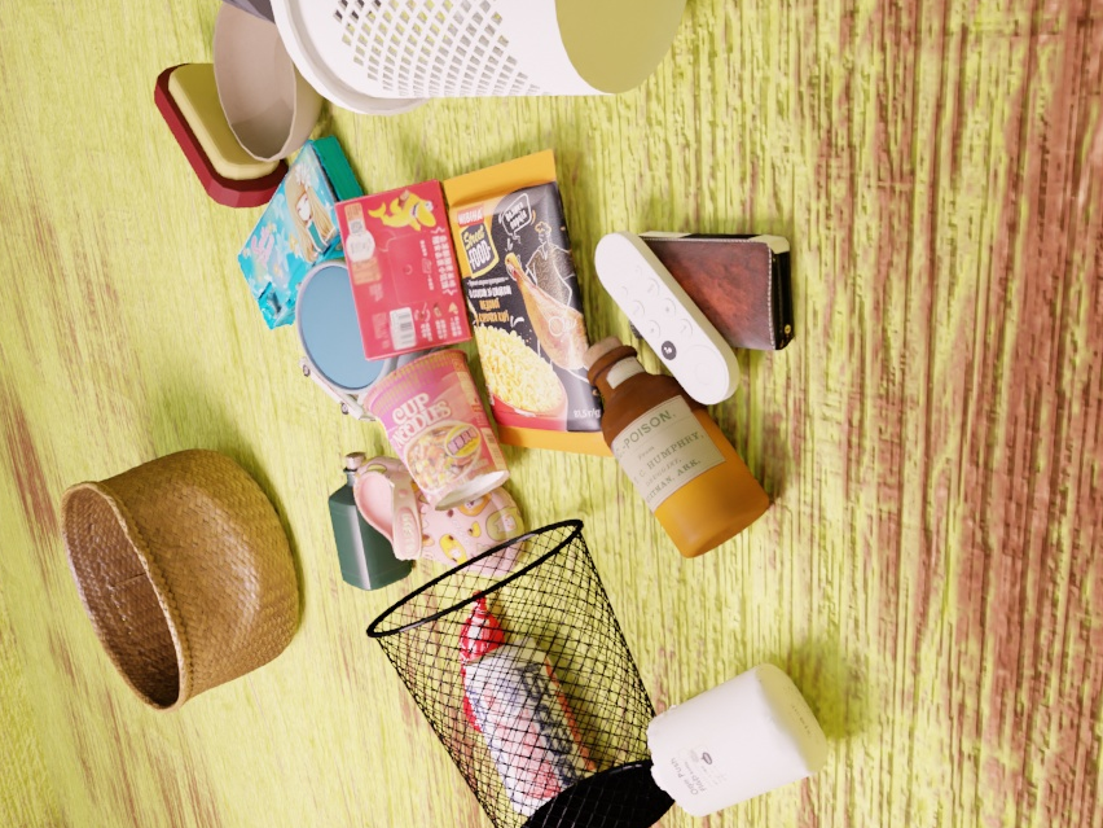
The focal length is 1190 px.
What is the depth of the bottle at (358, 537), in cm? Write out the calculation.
Edge pixels: (347, 455), (403, 579)
Actual size ≈ 13.4 cm
Size in pixels = √((403 − 347)² + (579 − 455)²) = 136 px
Depth = focal length × actual size ÷ size in pixels = 1190 × 13.4 ÷ 136 = 117.2 cm
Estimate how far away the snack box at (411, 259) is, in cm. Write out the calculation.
Edge pixels: (388, 191), (421, 350)
Actual size ≈ 13.3 cm
Size in pixels = √((421 − 388)² + (350 − 191)²) = 162 px
Depth = focal length × actual size ÷ size in pixels = 1190 × 13.3 ÷ 162 = 97.7 cm
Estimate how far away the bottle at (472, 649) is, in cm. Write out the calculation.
Edge pixels: (481, 596), (475, 729)
Actual size ≈ 12.2 cm
Size in pixels = √((481 − 475)² + (729 − 596)²) = 133 px
Depth = focal length × actual size ÷ size in pixels = 1190 × 12.2 ÷ 133 = 109.2 cm
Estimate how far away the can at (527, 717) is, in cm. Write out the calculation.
Edge pixels: (492, 650), (555, 796)
Actual size ≈ 13.7 cm
Size in pixels = √((555 − 492)² + (796 − 650)²) = 159 px
Depth = focal length × actual size ÷ size in pixels = 1190 × 13.7 ÷ 159 = 102.5 cm
